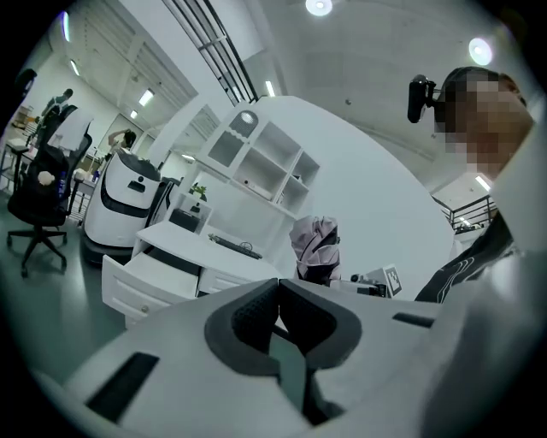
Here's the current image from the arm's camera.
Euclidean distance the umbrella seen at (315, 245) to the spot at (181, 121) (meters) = 2.4
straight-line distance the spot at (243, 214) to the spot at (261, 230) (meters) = 0.3
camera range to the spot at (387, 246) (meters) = 1.0
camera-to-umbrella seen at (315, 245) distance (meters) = 0.2
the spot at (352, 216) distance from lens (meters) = 1.2
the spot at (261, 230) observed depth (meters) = 1.5
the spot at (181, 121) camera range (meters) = 1.4
